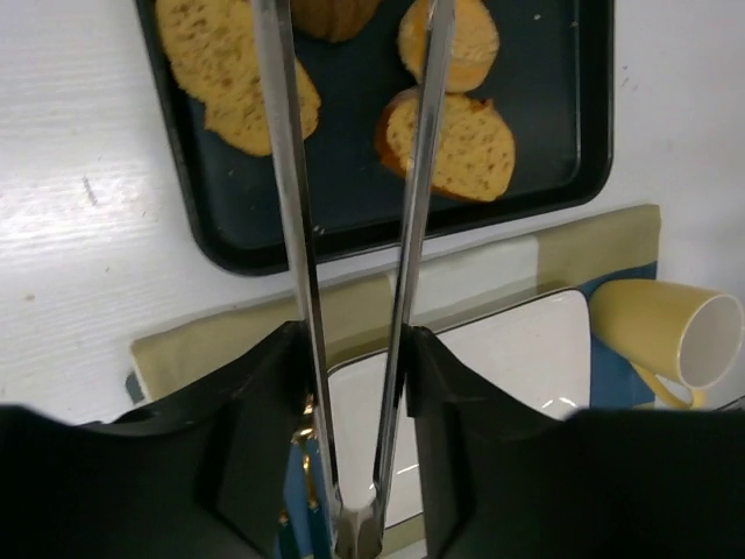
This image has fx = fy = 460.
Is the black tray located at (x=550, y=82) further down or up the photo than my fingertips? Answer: In the photo, the black tray located at (x=550, y=82) appears further up.
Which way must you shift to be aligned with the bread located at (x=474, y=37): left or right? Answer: My answer: right.
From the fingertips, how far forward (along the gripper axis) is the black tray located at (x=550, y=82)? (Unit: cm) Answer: Roughly 28.2 cm ahead of the tips.
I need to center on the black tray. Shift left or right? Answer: I'd say right.
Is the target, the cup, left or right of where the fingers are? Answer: Right for the cup.
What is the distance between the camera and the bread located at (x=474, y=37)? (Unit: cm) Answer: It's roughly 29.4 cm from the lens.
